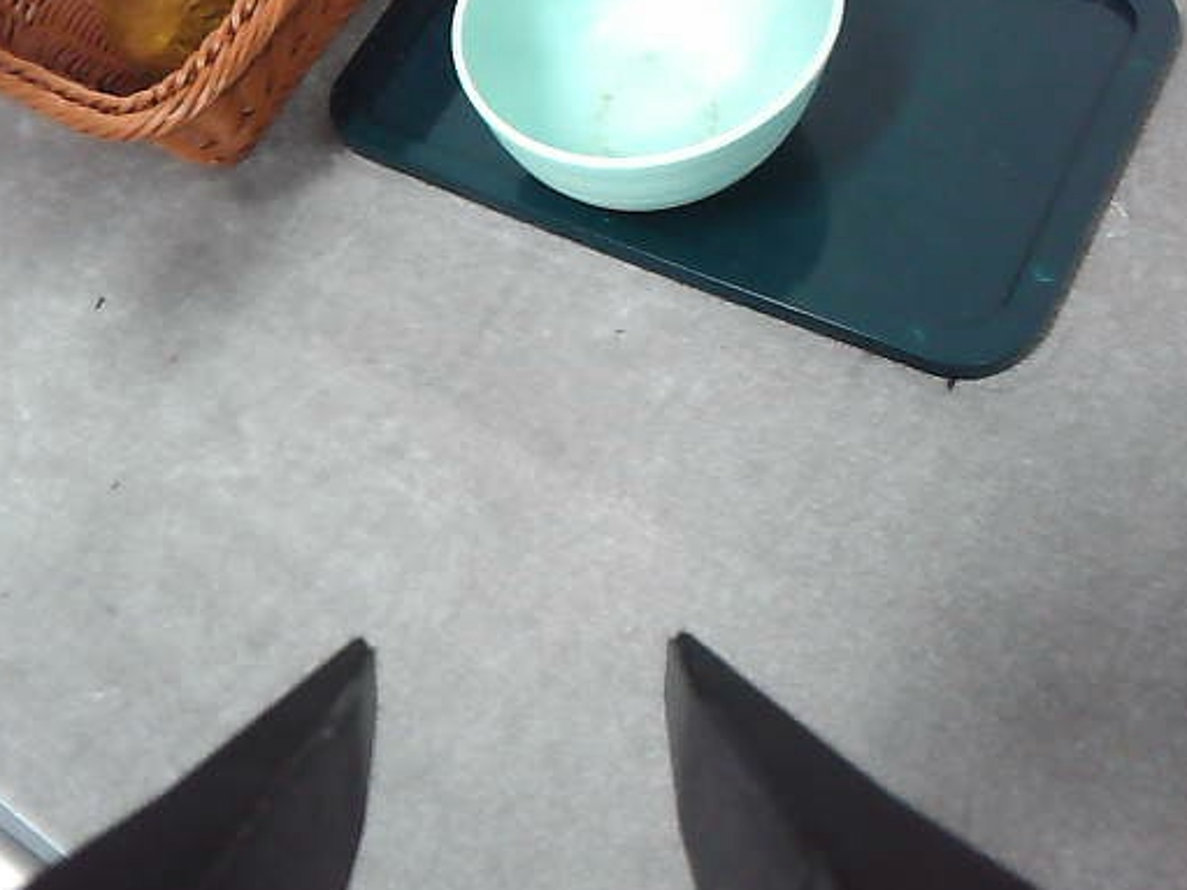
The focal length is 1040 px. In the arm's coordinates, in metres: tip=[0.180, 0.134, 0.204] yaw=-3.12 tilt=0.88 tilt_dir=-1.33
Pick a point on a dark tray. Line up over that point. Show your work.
Dark tray: at (1009, 168)
Spot straight below the gripper: (687, 843)
Offset right in the picture ~ 0.118 m
Offset up in the picture ~ 0.200 m
Picture right, in the arm's axes = (cos(yaw), sin(yaw)) = (cos(-3.12), sin(-3.12)) = (-1.000, -0.022)
Picture up, in the arm's axes = (-sin(yaw), cos(yaw)) = (0.022, -1.000)
Move = offset right * picture right + offset up * picture up = 0.118 * (-1.000, -0.022) + 0.200 * (0.022, -1.000) = (-0.114, -0.203) m
Target = tip + move = (0.180, 0.134) + (-0.114, -0.203) = (0.066, -0.069) m
Length of the move = sqrt((-0.114)**2 + (-0.203)**2) = 0.233 m
Lined up before moving (within 0.02 m)? 0.233 >= 0.02, so no
